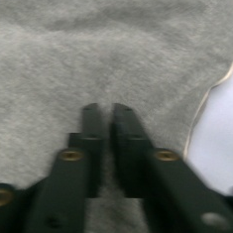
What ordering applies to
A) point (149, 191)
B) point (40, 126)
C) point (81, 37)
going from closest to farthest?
point (149, 191) → point (40, 126) → point (81, 37)

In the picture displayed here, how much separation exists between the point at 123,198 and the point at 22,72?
74mm

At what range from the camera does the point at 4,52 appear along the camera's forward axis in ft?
0.35

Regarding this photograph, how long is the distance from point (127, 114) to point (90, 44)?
0.151 ft

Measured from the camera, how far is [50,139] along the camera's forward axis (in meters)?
0.09

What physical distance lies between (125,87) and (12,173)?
0.206 ft

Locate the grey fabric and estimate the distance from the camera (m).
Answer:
(2, 71), 0.100 m

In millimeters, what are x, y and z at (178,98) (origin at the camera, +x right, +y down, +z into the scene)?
(28, -8, 104)

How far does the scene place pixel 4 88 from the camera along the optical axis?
0.314 feet

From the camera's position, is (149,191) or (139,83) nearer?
(149,191)

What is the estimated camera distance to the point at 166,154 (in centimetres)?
7.3

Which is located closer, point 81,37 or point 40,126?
point 40,126

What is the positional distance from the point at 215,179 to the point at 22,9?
13.8 cm

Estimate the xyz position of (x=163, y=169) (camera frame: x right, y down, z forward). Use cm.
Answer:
(1.4, 1.6, 6.6)

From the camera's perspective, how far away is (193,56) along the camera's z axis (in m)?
0.12

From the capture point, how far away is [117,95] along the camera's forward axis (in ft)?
0.34

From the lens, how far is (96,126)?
0.08 meters

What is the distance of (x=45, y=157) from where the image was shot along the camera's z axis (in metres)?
0.09
